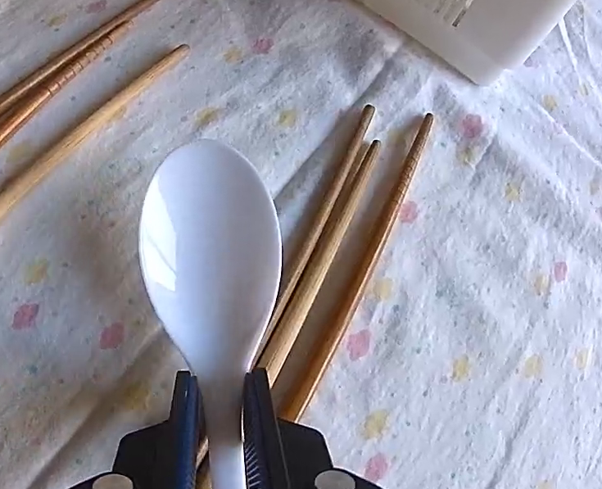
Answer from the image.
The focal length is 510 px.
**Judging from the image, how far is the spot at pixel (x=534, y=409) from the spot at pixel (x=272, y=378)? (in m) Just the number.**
0.096

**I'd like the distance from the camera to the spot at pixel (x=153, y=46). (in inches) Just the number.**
6.7

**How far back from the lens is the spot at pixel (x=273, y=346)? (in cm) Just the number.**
14.1

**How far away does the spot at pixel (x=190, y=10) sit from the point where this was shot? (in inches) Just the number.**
7.1

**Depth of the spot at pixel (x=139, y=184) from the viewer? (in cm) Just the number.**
15.1

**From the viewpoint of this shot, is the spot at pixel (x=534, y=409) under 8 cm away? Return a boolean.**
False

